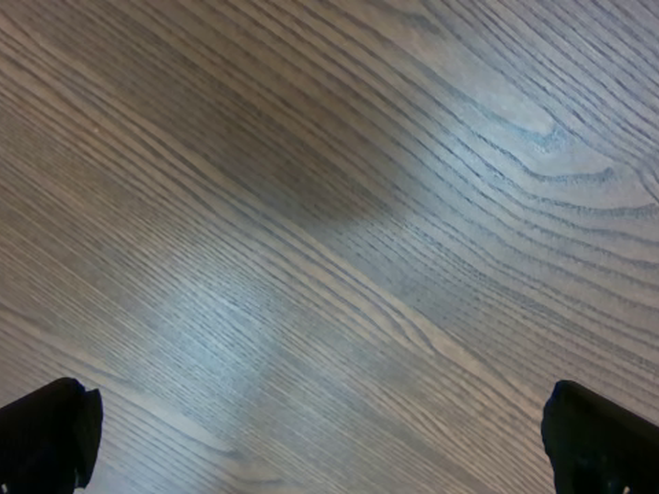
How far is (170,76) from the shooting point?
0.755 feet

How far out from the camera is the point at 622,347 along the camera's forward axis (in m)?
0.263

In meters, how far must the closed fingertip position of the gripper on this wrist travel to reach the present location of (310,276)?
0.169

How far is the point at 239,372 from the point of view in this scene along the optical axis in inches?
11.37

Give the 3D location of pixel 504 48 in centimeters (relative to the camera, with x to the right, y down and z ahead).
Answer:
(8.3, -9.5, 21.7)

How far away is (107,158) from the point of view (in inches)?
9.74

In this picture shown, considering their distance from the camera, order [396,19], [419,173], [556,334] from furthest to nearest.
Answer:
[556,334], [419,173], [396,19]

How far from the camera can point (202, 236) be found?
259 mm

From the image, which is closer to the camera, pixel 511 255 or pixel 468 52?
pixel 468 52

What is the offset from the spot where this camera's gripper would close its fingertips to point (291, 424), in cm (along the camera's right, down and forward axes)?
(-2.0, 8.6, 20.5)

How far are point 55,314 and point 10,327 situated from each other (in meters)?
0.038

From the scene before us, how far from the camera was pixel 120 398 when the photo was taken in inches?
11.97

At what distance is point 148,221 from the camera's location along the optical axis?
258 mm

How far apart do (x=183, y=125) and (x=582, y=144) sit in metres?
0.206

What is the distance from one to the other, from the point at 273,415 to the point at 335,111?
0.654ft

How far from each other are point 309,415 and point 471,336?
0.384 ft

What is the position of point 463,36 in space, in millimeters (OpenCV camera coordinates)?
(64, -100, 216)

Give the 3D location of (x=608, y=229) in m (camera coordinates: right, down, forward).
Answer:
(0.147, -0.009, 0.241)

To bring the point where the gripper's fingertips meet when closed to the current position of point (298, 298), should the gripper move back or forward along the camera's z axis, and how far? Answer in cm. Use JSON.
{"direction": "forward", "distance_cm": 17.3}

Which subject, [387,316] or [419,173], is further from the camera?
[387,316]

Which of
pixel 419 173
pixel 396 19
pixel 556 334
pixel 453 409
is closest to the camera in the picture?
pixel 396 19

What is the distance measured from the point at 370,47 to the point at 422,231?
0.099 metres

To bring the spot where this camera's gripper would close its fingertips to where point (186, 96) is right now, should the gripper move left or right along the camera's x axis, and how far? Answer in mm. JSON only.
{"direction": "left", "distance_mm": 70}

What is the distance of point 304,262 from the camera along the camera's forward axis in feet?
0.852

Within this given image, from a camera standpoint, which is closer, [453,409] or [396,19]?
[396,19]

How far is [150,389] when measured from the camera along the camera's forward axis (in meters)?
0.299
